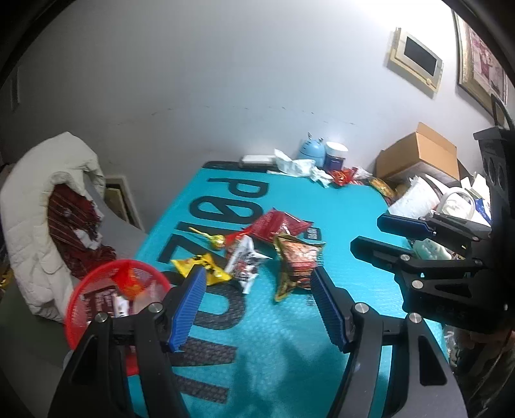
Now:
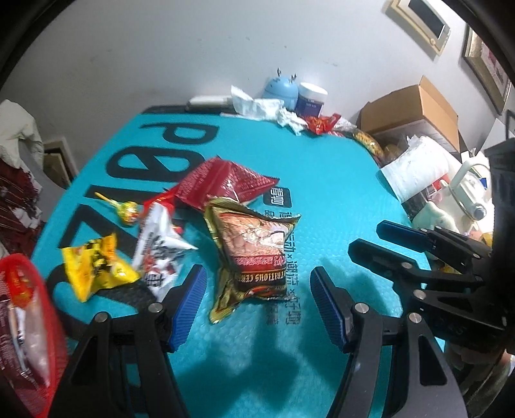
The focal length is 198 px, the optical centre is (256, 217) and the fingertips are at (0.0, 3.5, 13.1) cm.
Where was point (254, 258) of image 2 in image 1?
[301, 263]
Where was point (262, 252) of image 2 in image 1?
[305, 260]
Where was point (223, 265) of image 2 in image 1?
[282, 270]
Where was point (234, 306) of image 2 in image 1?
[289, 291]
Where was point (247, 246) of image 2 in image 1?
[297, 257]
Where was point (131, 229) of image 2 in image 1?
[220, 252]
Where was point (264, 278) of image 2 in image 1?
[306, 273]
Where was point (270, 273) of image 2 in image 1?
[309, 271]
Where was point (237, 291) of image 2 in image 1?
[291, 282]
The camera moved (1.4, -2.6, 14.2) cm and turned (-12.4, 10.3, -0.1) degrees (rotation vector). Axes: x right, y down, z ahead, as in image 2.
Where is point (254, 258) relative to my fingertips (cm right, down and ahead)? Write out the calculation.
In image 1: (301, 263)
Lens distortion: small
With the camera's turn undone = (301, 263) rotated by (12.4, -10.3, 0.1) degrees = (264, 219)
Parallax in y = 219 - 258 = -39 px
Pixels from centre = 219 - 217 = 2 px
Depth = (focal length × move down - pixels from centre × move ahead) / parallax = (198 × (-2.6) - 2 × 14.2) / (-39) = (-514.8 - 28.4) / (-39) = -543.2 / (-39) = 13.9 cm
Right of the camera = (x - centre x) × depth / focal length = (254 - 256) × 13.9 / 198 = -0.1 cm
Down from the camera = (y - centre y) × depth / focal length = (258 - 217) × 13.9 / 198 = 2.9 cm
Offset = (right, down, depth) - fingertips = (-0.1, 2.9, 13.9) - (0.0, 3.5, 13.1) = (-0.1, -0.6, 0.8) cm
Between the fingers? maybe
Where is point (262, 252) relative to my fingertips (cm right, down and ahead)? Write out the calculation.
In image 1: (305, 260)
Lens distortion: small
With the camera's turn undone = (305, 260) rotated by (12.4, -10.3, 0.1) degrees = (268, 216)
Parallax in y = 216 - 252 = -36 px
Pixels from centre = 216 - 217 = -1 px
Depth = (focal length × move down - pixels from centre × move ahead) / parallax = (198 × (-2.6) - (-1) × 14.2) / (-36) = (-514.8 - (-14.2)) / (-36) = -500.6 / (-36) = 13.9 cm
Right of the camera = (x - centre x) × depth / focal length = (262 - 256) × 13.9 / 198 = 0.4 cm
Down from the camera = (y - centre y) × depth / focal length = (252 - 217) × 13.9 / 198 = 2.5 cm
Offset = (right, down, depth) - fingertips = (0.4, 2.5, 13.9) - (0.0, 3.5, 13.1) = (0.4, -1.0, 0.8) cm
Between the fingers? maybe
